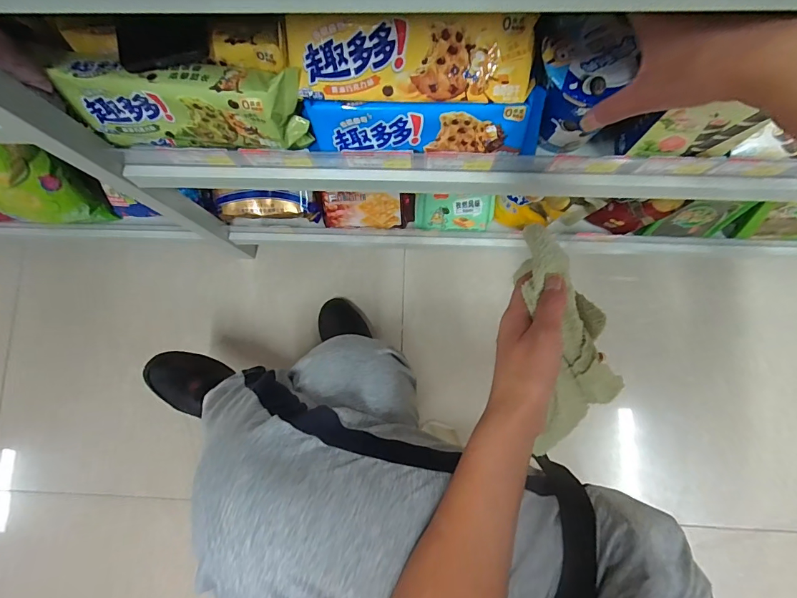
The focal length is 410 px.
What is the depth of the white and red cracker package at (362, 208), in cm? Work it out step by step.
Edges: (322, 209), (414, 212)
Real size ≈ 15.1 cm
Size in the image = √((414 - 322)² + (212 - 209)²) = 92 px
Depth = focal length · real size / size in the image = 410 · 15.1 / 92 = 67.3 cm
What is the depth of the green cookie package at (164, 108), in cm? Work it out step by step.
Edges: (55, 88), (299, 99)
Real size ≈ 23.2 cm
Size in the image = √((299 - 55)² + (99 - 88)²) = 244 px
Depth = focal length · real size / size in the image = 410 · 23.2 / 244 = 39.0 cm
